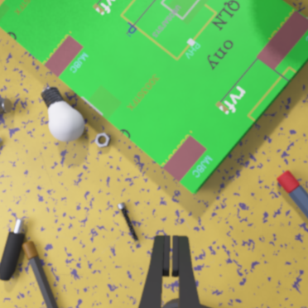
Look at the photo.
**Question:** Camera distance of the bulb seen at (62, 116)? Report lengths in cm. Leave out the unit.
**Answer:** 27.7

**Question:** distance from camera to the nut seen at (99, 140)? Report lengths in cm. Leave out the unit.
**Answer:** 29.3

**Question:** What's the distance between the book seen at (163, 50) and the bulb seen at (62, 116)? Report lengths in cm. Leave out the unit.
**Answer:** 8.5

**Question:** Estimate the real-world distance between the surface at (200, 247) and the plug seen at (11, 252). Report lengths in cm. Leave out the unit.
**Answer:** 13.6

